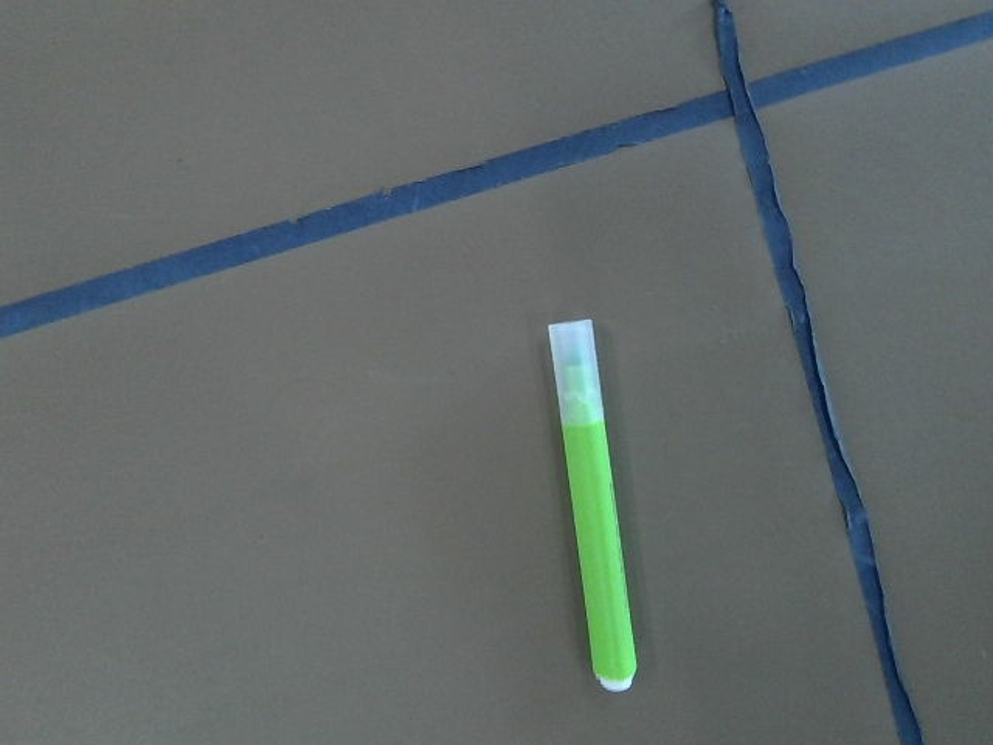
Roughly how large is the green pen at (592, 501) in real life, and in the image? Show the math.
Physical span: about 14.1 cm
Edges: (569, 321), (618, 691)
Span in pixels = sqrt((618 - 569)^2 + (691 - 321)^2) = 373 px
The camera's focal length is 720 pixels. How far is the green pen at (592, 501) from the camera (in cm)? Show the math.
Distance from the camera = focal length * physical span / span in pixels = 720 * 14.1 / 373 = 27.2 cm
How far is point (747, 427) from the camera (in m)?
0.28
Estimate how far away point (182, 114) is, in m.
0.24
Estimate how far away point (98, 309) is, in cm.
24.6
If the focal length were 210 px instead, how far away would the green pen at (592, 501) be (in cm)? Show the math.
Distance from the camera = focal length * physical span / span in pixels = 210 * 14.1 / 373 = 7.9 cm
